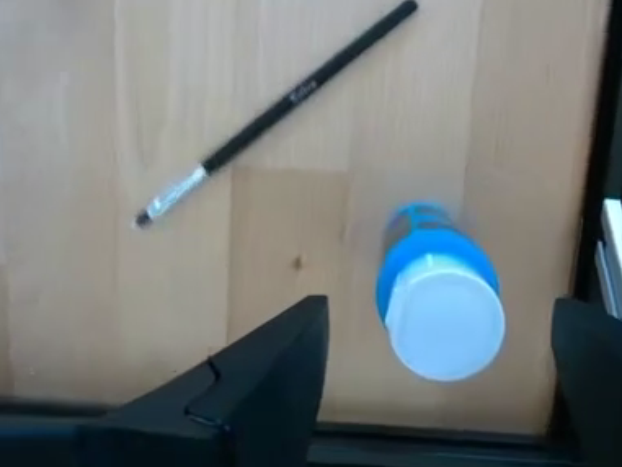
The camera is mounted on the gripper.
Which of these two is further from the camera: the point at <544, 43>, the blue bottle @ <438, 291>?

The more distant is the point at <544, 43>.

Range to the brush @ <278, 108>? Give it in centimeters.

Roughly 20.8 centimeters.

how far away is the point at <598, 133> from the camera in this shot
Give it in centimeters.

It's roughly 20.0 centimeters from the lens.

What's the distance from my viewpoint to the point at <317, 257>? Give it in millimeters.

220 millimeters or so.

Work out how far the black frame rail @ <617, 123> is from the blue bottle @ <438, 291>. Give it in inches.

I'd say 5.3 inches.

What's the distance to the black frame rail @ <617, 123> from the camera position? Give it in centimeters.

It's 19.4 centimeters away.

